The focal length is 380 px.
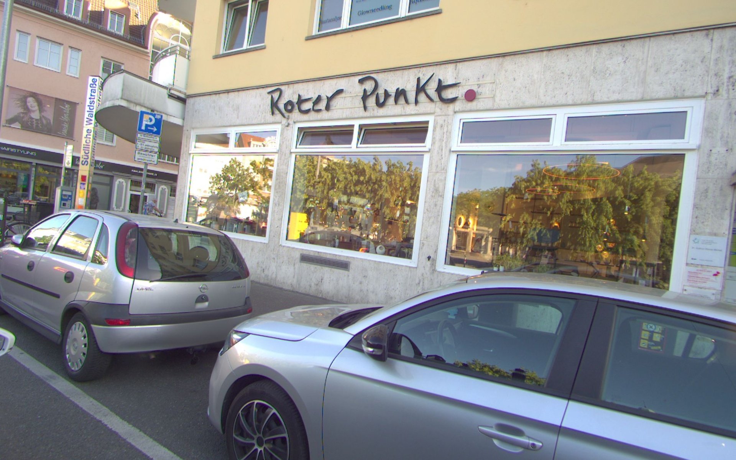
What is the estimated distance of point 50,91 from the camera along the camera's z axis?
21.7 m

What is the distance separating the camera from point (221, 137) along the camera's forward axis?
1105cm

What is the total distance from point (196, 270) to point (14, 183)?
31.4 metres

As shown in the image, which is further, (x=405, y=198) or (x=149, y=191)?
(x=149, y=191)

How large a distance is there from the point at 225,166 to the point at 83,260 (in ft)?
27.3

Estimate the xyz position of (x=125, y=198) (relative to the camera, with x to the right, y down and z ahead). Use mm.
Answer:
(-15699, -2573, 24344)

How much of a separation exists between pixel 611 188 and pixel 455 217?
28.4ft

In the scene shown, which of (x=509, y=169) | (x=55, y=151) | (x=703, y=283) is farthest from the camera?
(x=55, y=151)

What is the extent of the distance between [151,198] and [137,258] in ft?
84.2

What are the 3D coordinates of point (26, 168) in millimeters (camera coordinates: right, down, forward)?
(-22776, -4567, 25110)

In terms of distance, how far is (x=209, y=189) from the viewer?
10.7 metres

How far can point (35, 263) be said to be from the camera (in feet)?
12.3

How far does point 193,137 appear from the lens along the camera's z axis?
10.1m

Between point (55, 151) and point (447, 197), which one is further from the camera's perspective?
point (55, 151)

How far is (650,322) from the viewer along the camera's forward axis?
1556mm

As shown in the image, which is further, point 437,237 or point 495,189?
point 495,189

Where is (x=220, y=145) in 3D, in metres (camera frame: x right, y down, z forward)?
(-4.30, -2.61, 10.88)

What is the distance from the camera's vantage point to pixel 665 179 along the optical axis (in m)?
7.56

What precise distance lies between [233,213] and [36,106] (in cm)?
2067

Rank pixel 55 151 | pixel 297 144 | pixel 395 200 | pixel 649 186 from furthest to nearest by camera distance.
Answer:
pixel 55 151
pixel 395 200
pixel 649 186
pixel 297 144

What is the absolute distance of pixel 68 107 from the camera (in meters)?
22.2

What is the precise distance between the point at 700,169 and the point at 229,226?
10.8 metres

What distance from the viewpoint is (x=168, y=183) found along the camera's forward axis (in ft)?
84.2
